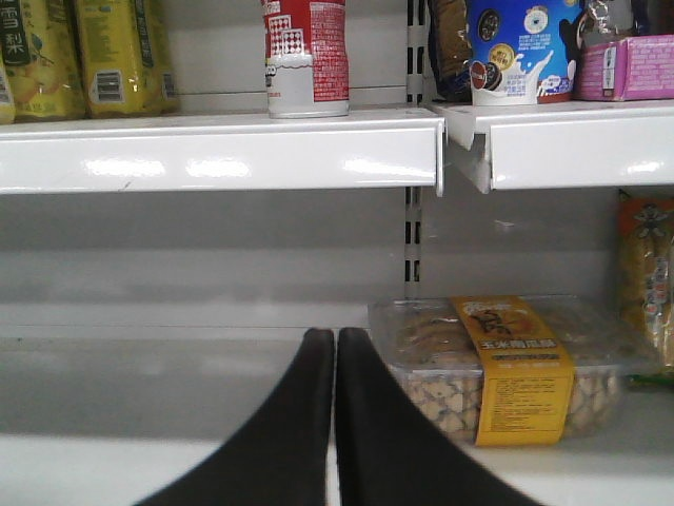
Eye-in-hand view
Prompt: Along the tool's pointing axis, how far past the tip is the yellow label at (528,366) (centimetres)?
Response: 26.0 centimetres

Prompt: Along the tool's pointing axis, how far past the tip is the snack box at (422,342) (centimetres)?
Response: 31.8 centimetres

Prompt: Identify whether the yellow label at (528,366) is left or right of the gripper in the image.
Response: right

Prompt: How far should the hand move laterally to line up with the snack box at (422,342) (centimetres)?
Response: right 8.2 centimetres

